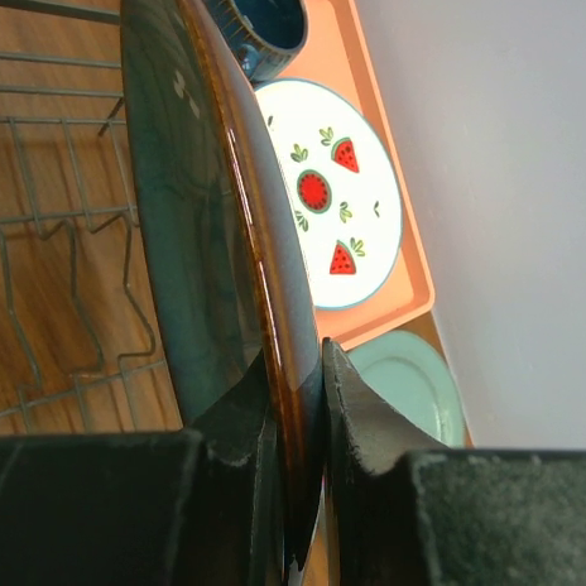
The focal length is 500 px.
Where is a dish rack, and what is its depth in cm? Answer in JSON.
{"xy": [25, 330], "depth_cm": 30.7}
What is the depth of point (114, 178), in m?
0.35
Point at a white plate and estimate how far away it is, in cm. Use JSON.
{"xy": [334, 159], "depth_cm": 46.1}
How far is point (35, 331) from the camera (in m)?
0.31
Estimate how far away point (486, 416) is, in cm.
57.0
